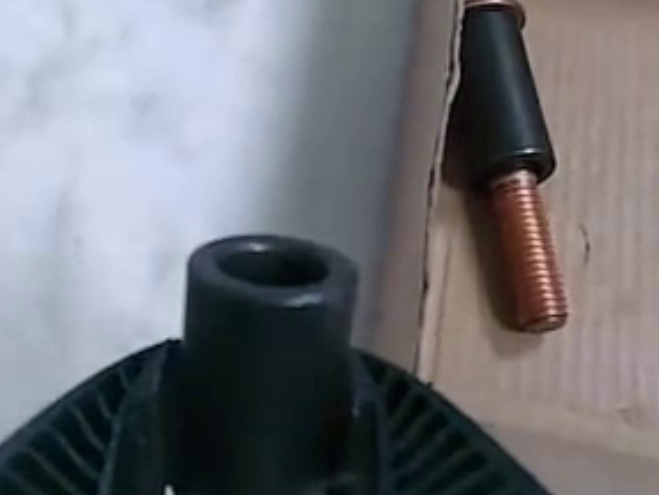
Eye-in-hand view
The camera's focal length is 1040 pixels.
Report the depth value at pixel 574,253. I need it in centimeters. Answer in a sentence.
The camera is separated from pixel 574,253 by 21.3 cm.
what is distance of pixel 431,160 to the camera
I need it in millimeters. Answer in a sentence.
Pixel 431,160 is at a depth of 177 mm.
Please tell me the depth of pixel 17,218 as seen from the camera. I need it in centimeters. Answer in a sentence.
Measured from the camera, pixel 17,218 is 20.2 cm away.
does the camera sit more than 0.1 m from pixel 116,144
yes
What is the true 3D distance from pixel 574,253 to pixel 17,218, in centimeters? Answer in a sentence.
The 3D distance between pixel 574,253 and pixel 17,218 comes to 11.1 cm.
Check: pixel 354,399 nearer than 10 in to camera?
yes
